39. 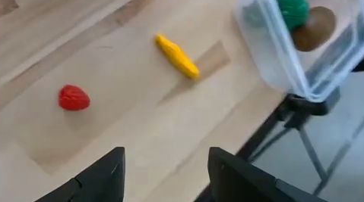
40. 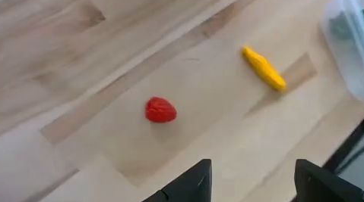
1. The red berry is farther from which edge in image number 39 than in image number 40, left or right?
right
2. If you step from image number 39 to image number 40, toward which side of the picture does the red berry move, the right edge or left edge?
right edge
